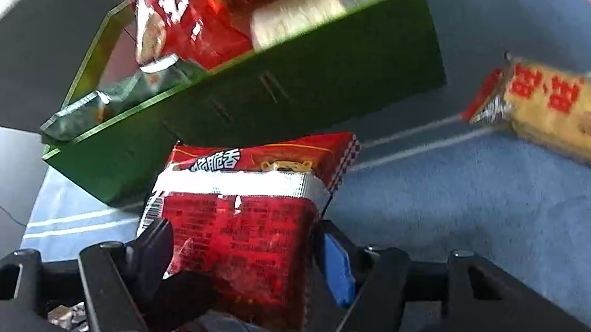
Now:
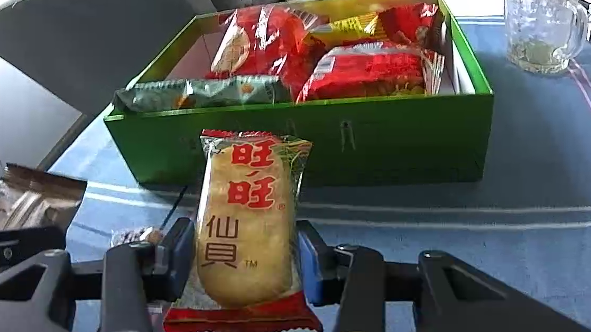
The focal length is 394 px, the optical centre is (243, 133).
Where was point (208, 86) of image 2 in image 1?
[120, 90]
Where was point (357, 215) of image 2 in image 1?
hidden
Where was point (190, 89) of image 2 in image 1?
[104, 99]
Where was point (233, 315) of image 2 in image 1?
out of view
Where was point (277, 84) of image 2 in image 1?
[179, 63]
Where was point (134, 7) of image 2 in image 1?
[62, 23]
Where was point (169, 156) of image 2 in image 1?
[117, 170]
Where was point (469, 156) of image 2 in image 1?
[423, 61]
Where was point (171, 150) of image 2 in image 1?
[116, 164]
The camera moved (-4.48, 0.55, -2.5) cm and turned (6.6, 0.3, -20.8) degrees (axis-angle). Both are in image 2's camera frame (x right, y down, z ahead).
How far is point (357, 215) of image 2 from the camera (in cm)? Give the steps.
Match in image 1: hidden, so can't triangulate
Estimated depth ≈ 23.9 cm
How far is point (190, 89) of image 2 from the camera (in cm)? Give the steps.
Match in image 1: (104, 99)
Lens distortion: too large to triangulate
Estimated depth ≈ 26.8 cm
